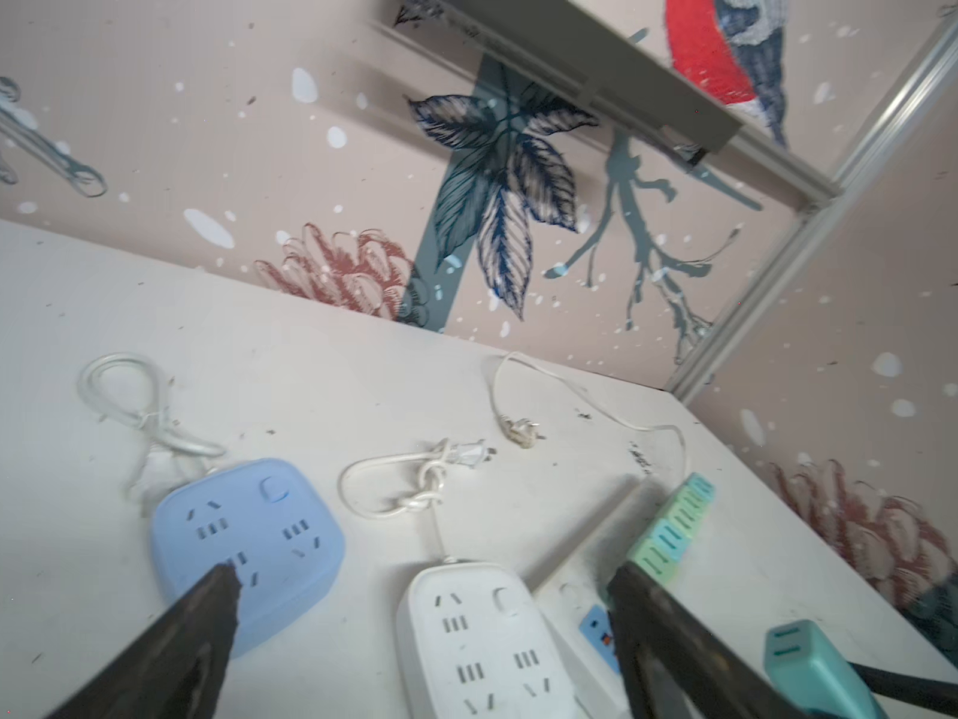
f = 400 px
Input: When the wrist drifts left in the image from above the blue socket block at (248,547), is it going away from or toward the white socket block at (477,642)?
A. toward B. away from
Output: B
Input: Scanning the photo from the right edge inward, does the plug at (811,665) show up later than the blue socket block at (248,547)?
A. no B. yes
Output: A
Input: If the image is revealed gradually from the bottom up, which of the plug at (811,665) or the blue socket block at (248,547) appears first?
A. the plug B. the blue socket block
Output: A
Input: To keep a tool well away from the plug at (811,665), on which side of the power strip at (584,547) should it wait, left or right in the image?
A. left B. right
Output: A
